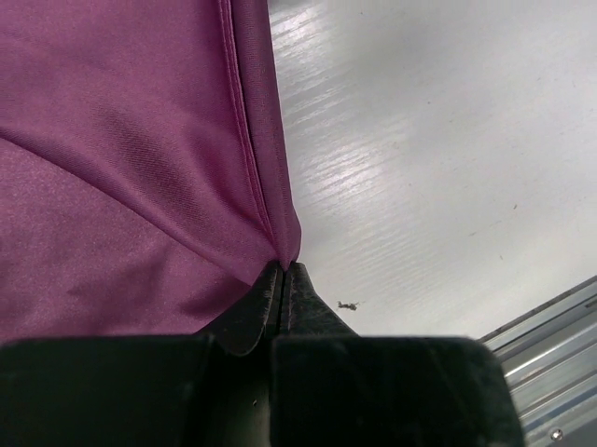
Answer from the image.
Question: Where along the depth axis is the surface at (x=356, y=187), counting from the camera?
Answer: 0.188 m

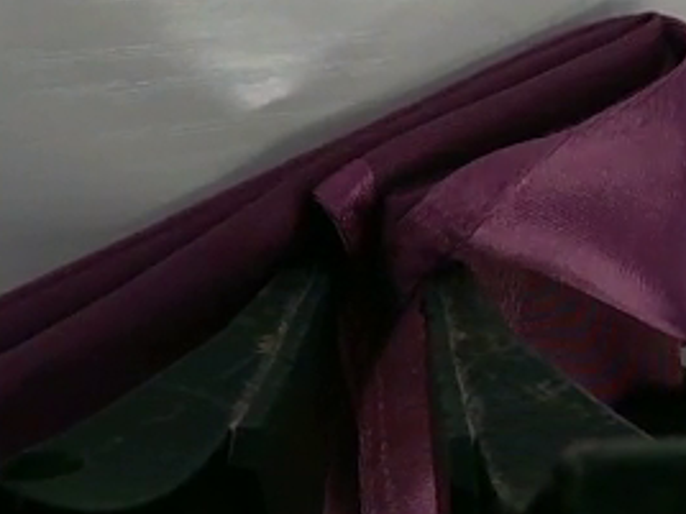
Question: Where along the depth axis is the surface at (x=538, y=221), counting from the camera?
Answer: 0.150 m

